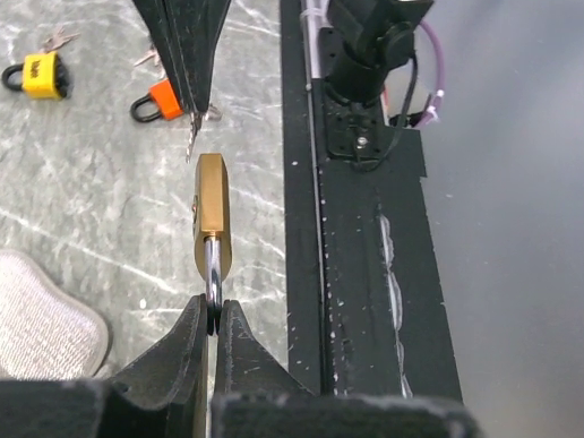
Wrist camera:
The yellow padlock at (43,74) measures 5 centimeters across.
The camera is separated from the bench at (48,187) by 44 centimeters.
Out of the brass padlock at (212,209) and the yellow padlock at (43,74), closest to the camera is the brass padlock.
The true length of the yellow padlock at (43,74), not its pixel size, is 7 centimeters.
